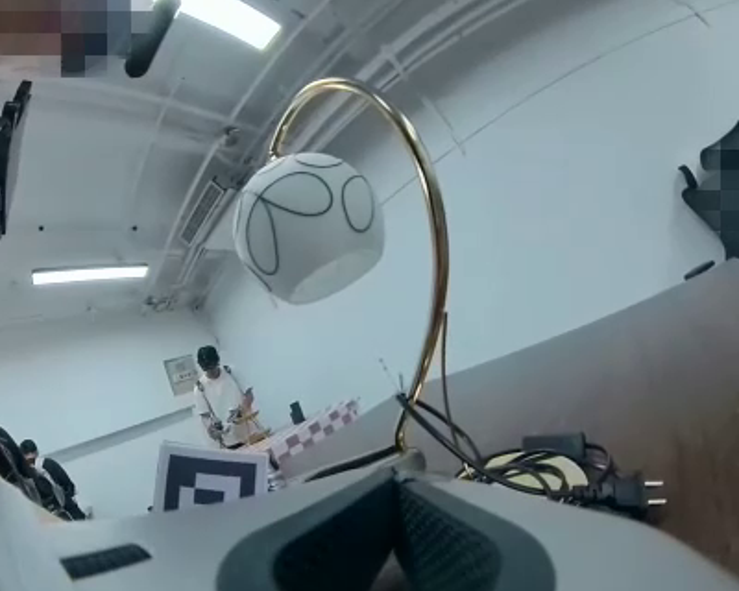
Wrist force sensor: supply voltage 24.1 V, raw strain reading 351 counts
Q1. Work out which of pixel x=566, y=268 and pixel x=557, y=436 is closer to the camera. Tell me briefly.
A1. Between pixel x=566, y=268 and pixel x=557, y=436, the lens is nearest to pixel x=557, y=436.

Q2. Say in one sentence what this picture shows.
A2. The picture shows a wide-angle view over dark gripper fingers towards a gold-stemmed lamp with a white patterned shade, in a white room with people in the background.

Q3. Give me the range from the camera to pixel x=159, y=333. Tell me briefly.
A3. Pixel x=159, y=333 is at a depth of 3.60 m.

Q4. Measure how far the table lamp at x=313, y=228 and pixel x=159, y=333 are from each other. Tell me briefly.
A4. As the crow flies, the table lamp at x=313, y=228 to pixel x=159, y=333 is 4.63 m.

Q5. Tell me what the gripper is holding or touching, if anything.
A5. The gripper doesn't appear to be holding anything, though its fingertips are close to the base of the lamp in view.

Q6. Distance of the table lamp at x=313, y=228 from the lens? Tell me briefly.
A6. The distance from the camera to the table lamp at x=313, y=228 is 0.19 m.

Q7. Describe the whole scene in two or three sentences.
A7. A lamp with a curved gold-coloured stem and a rounded white shade marked with dark looping lines stands in front of a gripper, with a black cable and plug lying beside it. Behind it is a white-walled room with bright ceiling lights and exposed pipes or ducts overhead. A person in a white top and dark cap stands in the background, and another person in dark clothing is at the left.

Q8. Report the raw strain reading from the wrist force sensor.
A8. The raw strain reading is 351 counts.

